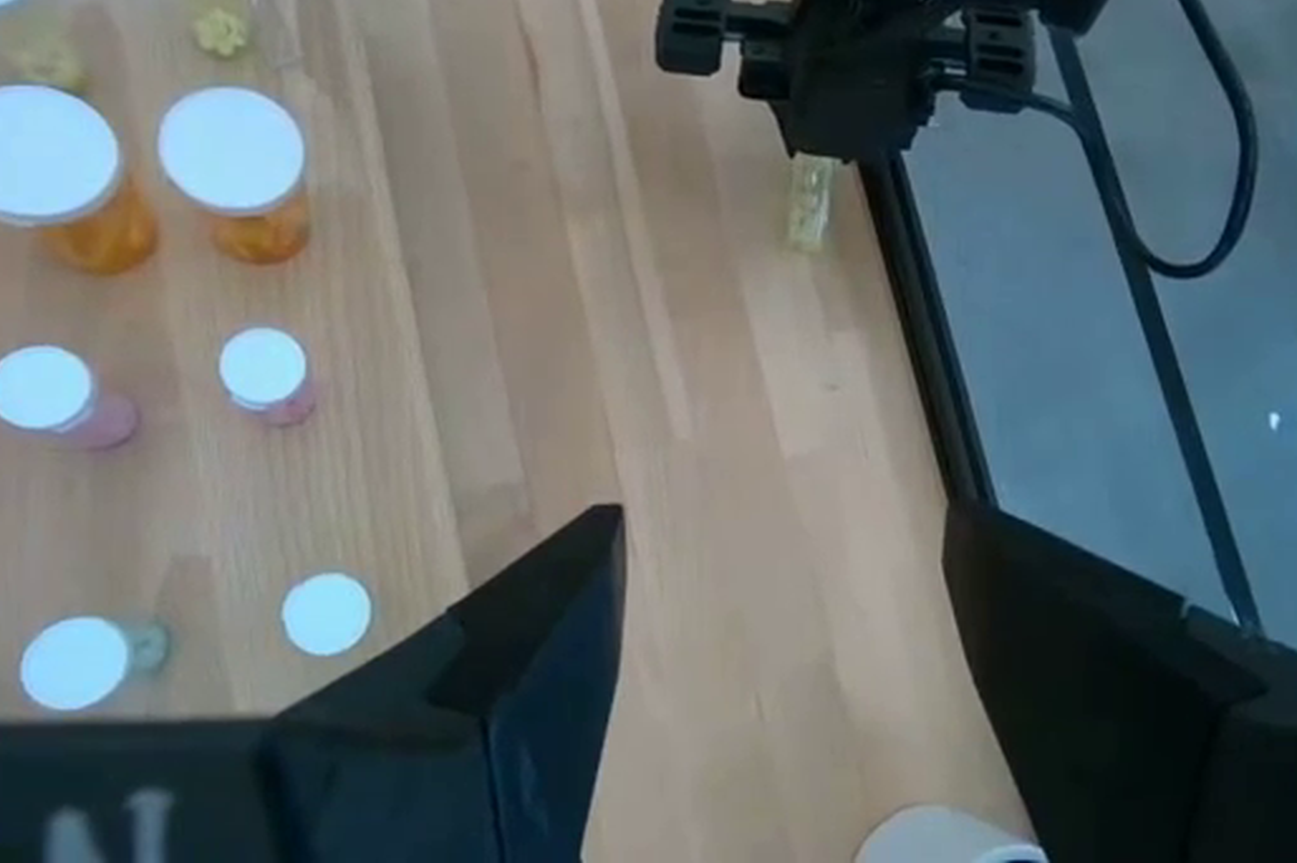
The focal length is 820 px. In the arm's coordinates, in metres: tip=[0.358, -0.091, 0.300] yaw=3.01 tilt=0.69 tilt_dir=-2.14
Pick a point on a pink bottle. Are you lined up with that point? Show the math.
Pink bottle: pixel (44, 394)
Where the gripper would land if lowered straight down: (511, 600)
Gap right in the picture ~ -0.161 m
Gap up in the picture ~ 0.056 m
Picture right, in the arm's axes = (cos(yaw), sin(yaw)) = (cos(3.01), sin(3.01)) = (-0.991, 0.131)
Picture up, in the arm's axes = (-sin(yaw), cos(yaw)) = (-0.131, -0.991)
Move = gap right * picture right + gap up * picture up = -0.161 * (-0.991, 0.131) + 0.056 * (-0.131, -0.991) = (0.152, -0.077) m
New position = tip + move = (0.358, -0.091) + (0.152, -0.077) = (0.510, -0.168) m
Distance to move = sqrt(0.152**2 + (-0.077)**2) = 0.170 m
Lined up (within 0.02 m)? 0.170 >= 0.02, so no
